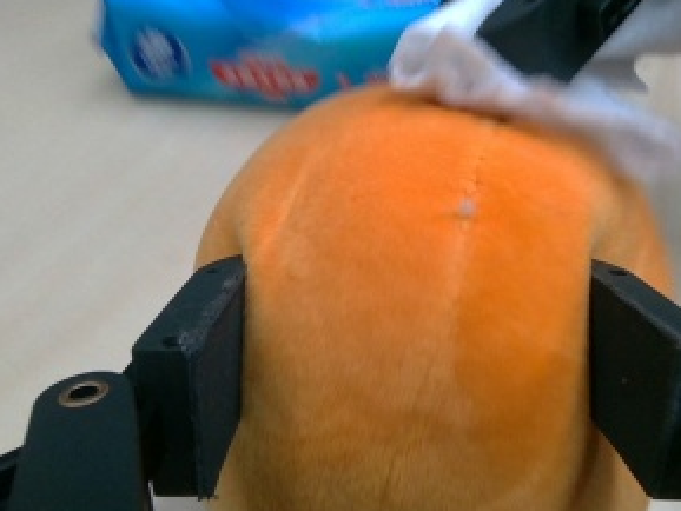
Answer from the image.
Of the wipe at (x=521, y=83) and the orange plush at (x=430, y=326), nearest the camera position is the orange plush.
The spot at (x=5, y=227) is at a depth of 0.240 metres.
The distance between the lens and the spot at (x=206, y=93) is 0.298 metres.
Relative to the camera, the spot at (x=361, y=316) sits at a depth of 0.075 metres.
